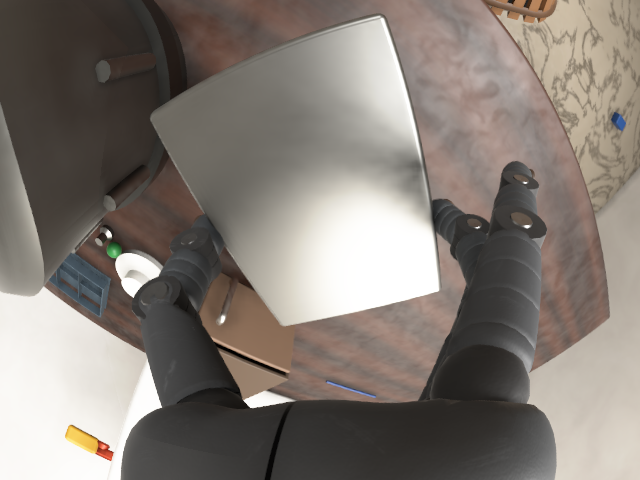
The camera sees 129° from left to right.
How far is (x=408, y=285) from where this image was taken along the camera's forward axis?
145mm

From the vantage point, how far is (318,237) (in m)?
0.13

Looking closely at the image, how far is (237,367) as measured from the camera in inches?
14.17

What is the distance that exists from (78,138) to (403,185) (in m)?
0.19

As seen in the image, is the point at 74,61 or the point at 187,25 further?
the point at 187,25

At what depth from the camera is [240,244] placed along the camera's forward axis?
132mm

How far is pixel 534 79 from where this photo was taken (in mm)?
227

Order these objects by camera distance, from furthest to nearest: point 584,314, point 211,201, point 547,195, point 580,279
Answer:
1. point 584,314
2. point 580,279
3. point 547,195
4. point 211,201

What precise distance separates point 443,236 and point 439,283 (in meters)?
0.04

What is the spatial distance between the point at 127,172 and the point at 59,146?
10.1 cm

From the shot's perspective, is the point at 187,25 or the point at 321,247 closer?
the point at 321,247

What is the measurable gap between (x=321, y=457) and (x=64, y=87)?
8.06 inches

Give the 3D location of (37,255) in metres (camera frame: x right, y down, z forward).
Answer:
(-0.180, 0.010, 0.116)

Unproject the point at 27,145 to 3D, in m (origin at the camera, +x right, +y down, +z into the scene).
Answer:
(-0.153, -0.049, 0.085)

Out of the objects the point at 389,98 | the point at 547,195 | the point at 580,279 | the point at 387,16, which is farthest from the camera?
the point at 580,279

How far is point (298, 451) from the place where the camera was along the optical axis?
1.06 inches

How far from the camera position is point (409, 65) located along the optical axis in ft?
0.79

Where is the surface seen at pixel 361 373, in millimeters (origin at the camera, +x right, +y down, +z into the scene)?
(99, 319, 622)

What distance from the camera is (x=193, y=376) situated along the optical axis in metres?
0.06

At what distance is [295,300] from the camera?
0.15 meters

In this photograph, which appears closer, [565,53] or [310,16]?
[310,16]

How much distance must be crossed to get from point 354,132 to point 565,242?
49.8 centimetres

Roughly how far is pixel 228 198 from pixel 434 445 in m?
0.11
